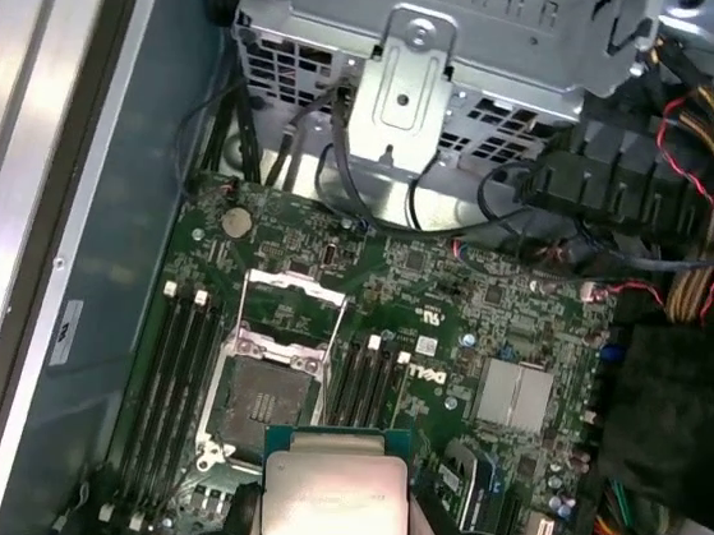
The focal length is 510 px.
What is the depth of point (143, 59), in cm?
20.4
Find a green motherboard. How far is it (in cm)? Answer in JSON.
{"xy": [431, 339], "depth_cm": 34.2}
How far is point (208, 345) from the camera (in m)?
0.336
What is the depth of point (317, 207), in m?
0.342
